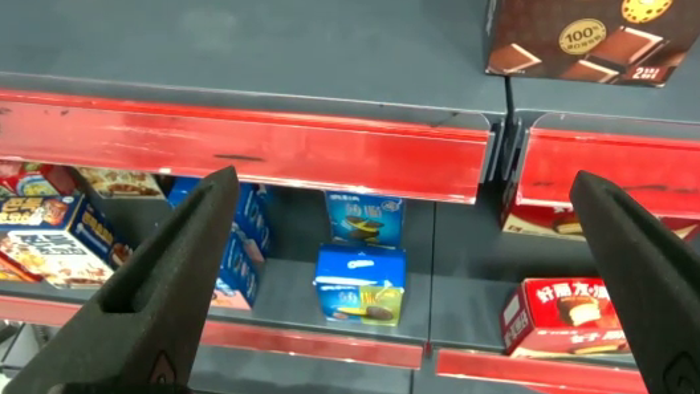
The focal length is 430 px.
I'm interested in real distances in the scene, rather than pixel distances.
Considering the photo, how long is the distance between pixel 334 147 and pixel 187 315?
0.435 ft

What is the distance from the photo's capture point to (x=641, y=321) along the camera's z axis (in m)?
0.089

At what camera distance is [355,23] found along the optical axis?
239 mm

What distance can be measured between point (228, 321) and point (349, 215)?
19.5cm

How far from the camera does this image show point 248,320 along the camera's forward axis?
0.535 m

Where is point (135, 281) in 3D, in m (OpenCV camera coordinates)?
(-0.041, 0.016, 0.086)

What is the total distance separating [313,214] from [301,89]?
40.2 centimetres

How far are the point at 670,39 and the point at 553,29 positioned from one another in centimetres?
5.0

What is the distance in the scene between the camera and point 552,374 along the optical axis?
1.674 ft

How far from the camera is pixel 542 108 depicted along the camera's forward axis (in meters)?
0.196

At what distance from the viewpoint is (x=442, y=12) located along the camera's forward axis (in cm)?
24.0

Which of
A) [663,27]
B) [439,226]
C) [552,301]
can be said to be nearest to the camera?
[663,27]

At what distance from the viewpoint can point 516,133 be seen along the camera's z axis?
0.653 ft

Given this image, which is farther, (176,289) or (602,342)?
(602,342)

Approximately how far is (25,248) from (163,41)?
379mm

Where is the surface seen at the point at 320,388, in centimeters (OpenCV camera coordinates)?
(-4.7, 30.5, 69.6)

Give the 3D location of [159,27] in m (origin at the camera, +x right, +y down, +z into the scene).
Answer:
(-0.105, -0.094, 0.247)

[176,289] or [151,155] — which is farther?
[151,155]

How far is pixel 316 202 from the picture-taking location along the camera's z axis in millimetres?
615

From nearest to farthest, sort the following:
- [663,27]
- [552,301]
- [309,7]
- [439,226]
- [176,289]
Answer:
[176,289] < [663,27] < [309,7] < [552,301] < [439,226]

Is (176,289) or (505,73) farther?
(505,73)

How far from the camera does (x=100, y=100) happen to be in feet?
0.723

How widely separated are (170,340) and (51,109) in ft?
0.629
